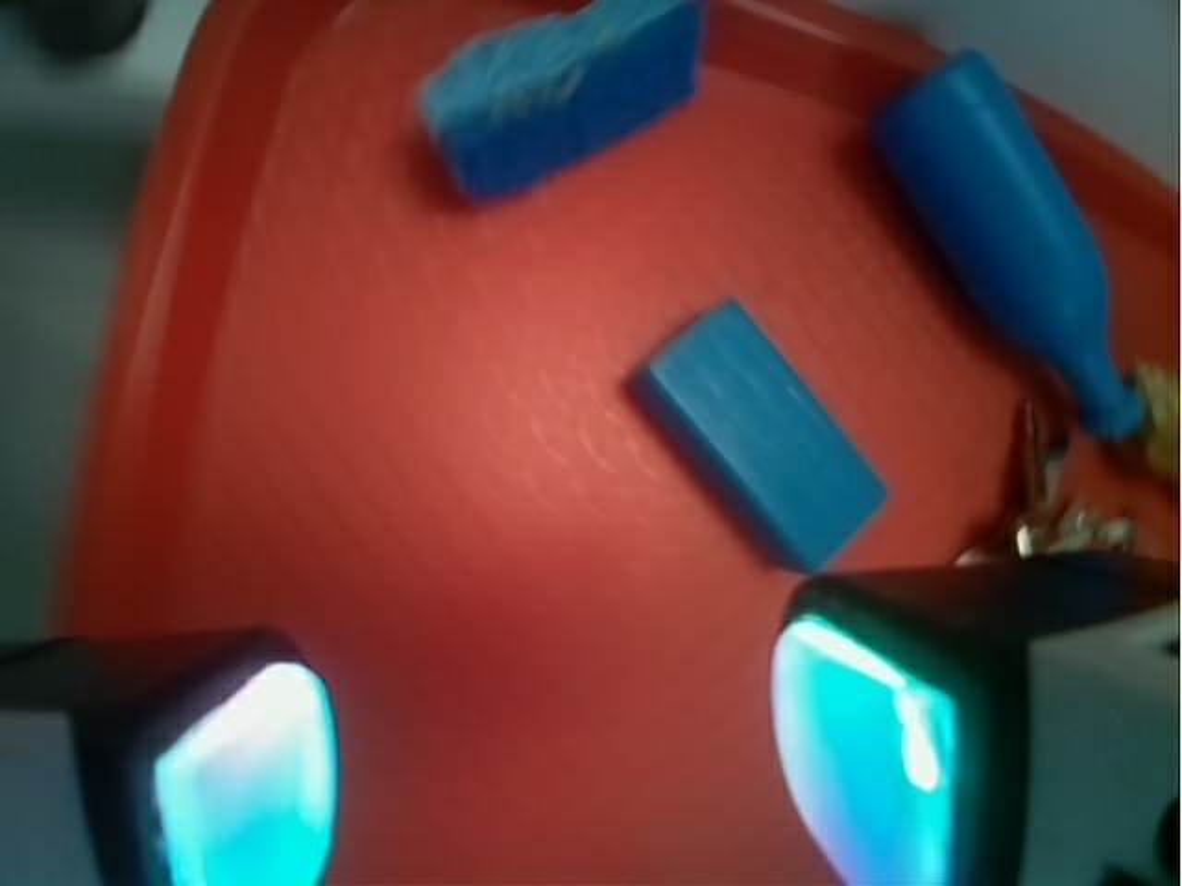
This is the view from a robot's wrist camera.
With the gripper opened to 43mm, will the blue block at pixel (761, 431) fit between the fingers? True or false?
True

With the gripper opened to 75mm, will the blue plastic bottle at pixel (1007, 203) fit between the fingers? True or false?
True

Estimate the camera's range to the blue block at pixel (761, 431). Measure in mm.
139mm

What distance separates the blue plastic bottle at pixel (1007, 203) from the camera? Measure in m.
0.146m

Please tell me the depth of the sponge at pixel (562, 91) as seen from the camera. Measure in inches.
5.1in

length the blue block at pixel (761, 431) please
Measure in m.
0.062m

